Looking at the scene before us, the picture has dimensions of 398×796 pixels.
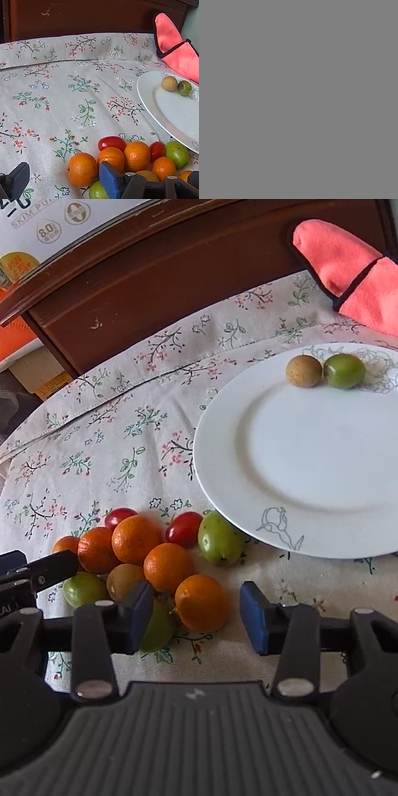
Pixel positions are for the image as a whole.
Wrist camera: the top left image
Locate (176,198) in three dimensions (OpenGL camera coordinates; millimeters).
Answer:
(36, -42, -71)

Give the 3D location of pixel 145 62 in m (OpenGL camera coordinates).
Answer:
(0.104, 0.083, -0.419)

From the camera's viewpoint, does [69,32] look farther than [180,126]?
Yes

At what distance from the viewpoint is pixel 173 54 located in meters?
0.42

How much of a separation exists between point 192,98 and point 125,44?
17.3 centimetres

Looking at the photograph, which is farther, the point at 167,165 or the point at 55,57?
the point at 55,57

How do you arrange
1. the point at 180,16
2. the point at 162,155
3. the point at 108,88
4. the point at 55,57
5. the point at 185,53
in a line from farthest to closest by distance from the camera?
1. the point at 180,16
2. the point at 185,53
3. the point at 55,57
4. the point at 108,88
5. the point at 162,155

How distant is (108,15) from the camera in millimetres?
372

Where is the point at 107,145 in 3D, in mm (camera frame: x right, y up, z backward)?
(9, -48, -197)

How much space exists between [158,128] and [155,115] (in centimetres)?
2.2

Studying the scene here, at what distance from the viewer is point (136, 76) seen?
0.35 meters

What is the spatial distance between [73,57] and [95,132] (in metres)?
0.17

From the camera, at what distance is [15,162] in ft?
0.58

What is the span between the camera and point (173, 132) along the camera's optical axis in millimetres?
233

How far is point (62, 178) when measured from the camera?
17.4cm

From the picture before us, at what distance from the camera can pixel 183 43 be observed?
0.42m

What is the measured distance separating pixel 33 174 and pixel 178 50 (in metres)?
0.41

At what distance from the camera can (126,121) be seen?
9.97 inches

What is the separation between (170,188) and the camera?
8.3cm

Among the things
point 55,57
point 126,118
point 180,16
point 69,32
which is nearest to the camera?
point 126,118

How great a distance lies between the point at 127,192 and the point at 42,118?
0.17 meters

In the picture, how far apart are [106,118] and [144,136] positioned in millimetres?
55

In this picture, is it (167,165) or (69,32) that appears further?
(69,32)
